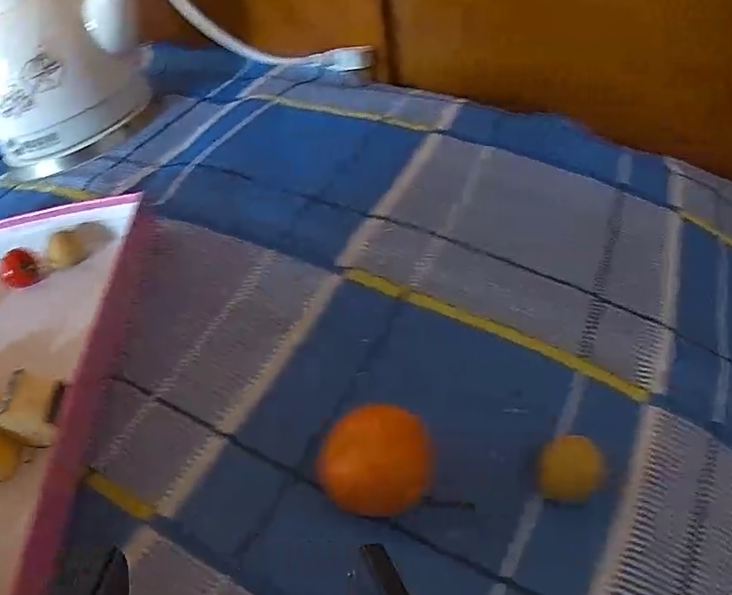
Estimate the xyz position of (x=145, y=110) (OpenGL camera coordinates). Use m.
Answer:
(-0.183, 0.174, -0.436)

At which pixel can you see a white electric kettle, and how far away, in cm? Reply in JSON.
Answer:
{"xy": [46, 67], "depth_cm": 33.1}

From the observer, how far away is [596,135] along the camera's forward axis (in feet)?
1.324

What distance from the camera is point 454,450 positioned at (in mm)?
218

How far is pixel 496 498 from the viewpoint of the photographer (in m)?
0.203

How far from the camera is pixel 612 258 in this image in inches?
11.47

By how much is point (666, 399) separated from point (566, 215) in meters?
0.128

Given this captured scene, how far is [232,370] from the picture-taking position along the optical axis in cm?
24.5

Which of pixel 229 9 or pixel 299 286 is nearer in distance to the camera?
pixel 299 286

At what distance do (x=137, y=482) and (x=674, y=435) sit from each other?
0.243 m

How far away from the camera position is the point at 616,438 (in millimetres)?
219

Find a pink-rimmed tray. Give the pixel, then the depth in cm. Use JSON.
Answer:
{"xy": [108, 333], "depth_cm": 23.7}

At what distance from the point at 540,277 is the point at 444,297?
5.6 centimetres

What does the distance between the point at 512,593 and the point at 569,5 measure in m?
0.377

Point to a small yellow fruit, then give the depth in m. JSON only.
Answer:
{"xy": [570, 467], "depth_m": 0.194}

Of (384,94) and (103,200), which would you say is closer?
(103,200)

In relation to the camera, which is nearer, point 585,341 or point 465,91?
point 585,341

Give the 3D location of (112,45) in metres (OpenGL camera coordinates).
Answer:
(-0.178, 0.206, -0.359)

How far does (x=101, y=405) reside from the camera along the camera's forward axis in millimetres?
230

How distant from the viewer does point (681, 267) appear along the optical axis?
287 mm
